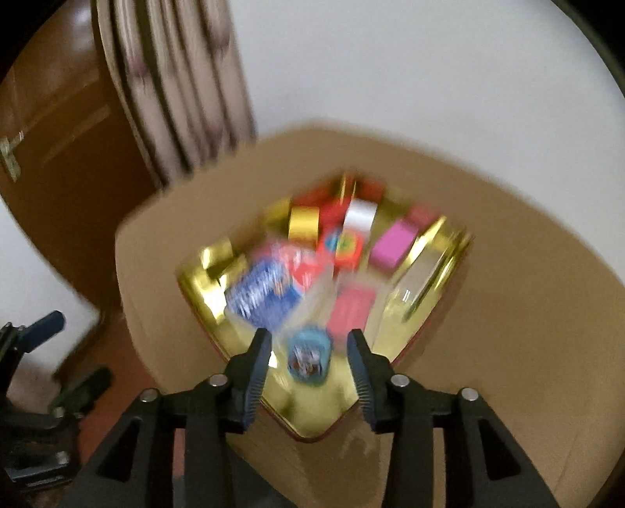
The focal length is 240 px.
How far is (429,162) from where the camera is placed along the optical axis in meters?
0.450

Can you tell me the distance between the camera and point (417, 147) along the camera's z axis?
1.591 feet

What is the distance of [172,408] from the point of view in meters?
0.069

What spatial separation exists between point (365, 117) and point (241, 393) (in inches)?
25.14

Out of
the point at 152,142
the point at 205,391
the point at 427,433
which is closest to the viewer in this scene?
the point at 427,433

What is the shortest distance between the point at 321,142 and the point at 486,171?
402 mm

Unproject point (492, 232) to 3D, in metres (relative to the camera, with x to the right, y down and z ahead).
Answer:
(0.319, -0.062, 0.320)

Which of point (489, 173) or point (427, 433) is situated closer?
point (427, 433)

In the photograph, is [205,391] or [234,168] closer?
[205,391]

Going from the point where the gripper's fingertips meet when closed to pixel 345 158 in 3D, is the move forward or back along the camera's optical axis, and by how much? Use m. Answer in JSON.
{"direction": "forward", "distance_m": 0.338}

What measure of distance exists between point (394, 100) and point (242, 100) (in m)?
0.513

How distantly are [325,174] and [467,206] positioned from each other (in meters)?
0.277

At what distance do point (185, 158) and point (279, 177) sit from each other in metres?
0.470

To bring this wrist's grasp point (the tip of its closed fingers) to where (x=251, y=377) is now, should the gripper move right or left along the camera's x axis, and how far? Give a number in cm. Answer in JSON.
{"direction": "left", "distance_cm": 2.4}

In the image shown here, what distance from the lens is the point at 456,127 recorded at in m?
0.380

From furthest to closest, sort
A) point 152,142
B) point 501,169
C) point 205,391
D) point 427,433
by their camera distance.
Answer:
point 152,142, point 501,169, point 205,391, point 427,433

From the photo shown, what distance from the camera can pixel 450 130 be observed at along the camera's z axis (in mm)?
395

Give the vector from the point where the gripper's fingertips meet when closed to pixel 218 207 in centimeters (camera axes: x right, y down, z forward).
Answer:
(-15.0, -13.9, 24.3)

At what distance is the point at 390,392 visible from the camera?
0.250 feet

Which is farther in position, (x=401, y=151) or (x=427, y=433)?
(x=401, y=151)

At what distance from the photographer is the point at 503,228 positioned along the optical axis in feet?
1.064

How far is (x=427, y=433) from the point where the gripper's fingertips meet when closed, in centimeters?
8.5

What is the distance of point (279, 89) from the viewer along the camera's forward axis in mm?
587

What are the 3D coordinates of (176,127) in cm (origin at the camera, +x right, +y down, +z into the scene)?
(-40.9, -44.2, 56.9)

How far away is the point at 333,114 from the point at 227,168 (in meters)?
0.341

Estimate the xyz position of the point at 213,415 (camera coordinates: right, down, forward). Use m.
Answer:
(-0.030, 0.047, 0.062)

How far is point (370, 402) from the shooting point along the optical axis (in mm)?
77
